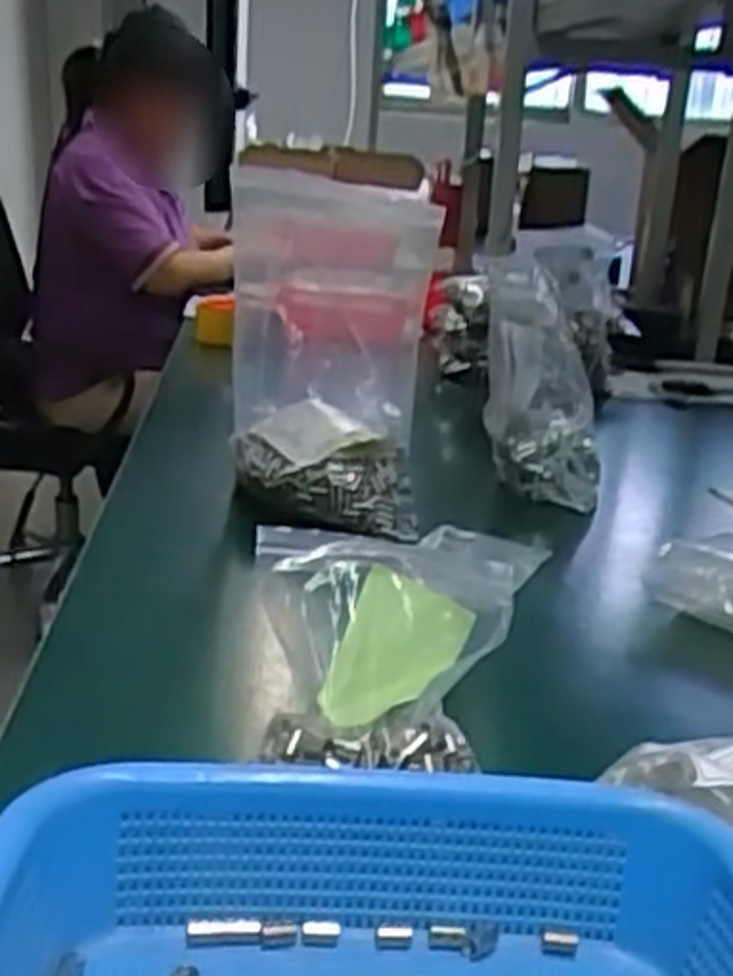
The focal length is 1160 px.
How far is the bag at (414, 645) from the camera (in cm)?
61.6
